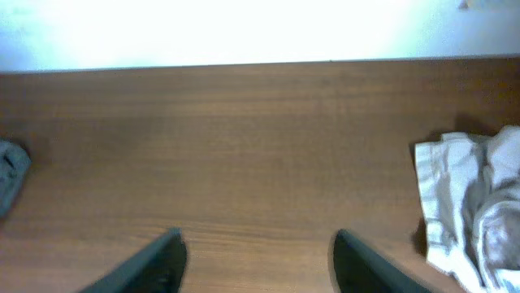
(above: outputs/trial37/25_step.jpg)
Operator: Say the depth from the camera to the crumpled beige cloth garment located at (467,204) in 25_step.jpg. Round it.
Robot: The crumpled beige cloth garment located at (467,204) in 25_step.jpg appears at a camera distance of 44 cm.
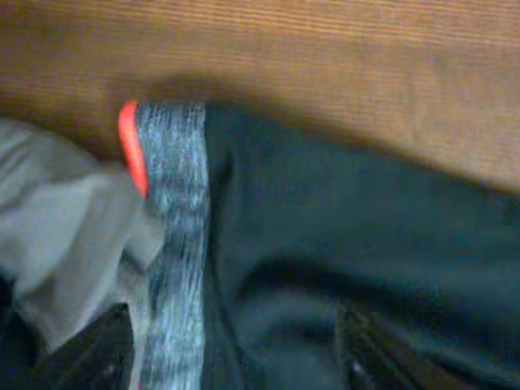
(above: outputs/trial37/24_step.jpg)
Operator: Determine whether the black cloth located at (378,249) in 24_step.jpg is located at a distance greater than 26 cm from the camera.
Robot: No.
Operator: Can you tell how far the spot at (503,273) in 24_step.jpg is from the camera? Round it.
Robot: The range from the camera to the spot at (503,273) in 24_step.jpg is 20 cm.
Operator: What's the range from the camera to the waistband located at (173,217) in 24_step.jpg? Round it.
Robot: Seen from the camera, the waistband located at (173,217) in 24_step.jpg lies at a depth of 19 cm.
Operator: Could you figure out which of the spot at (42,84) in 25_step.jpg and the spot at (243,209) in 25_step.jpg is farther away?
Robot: When the spot at (42,84) in 25_step.jpg and the spot at (243,209) in 25_step.jpg are compared by camera distance, the farther is the spot at (42,84) in 25_step.jpg.
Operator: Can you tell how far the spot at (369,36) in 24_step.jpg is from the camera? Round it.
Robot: From the lens, the spot at (369,36) in 24_step.jpg is about 19 cm away.
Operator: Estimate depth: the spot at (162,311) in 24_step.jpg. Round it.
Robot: The distance between the camera and the spot at (162,311) in 24_step.jpg comes out to 20 cm.
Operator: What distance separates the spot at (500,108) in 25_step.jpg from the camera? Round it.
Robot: Looking through the camera, the spot at (500,108) in 25_step.jpg is about 55 cm away.
